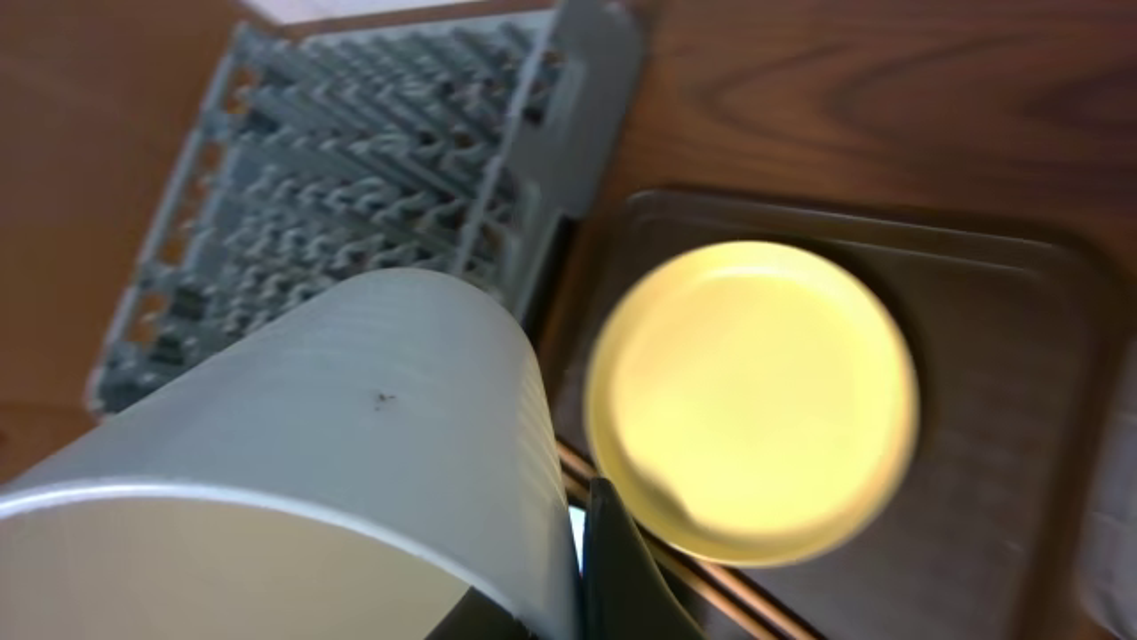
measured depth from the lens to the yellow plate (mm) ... 343
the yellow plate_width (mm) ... 188
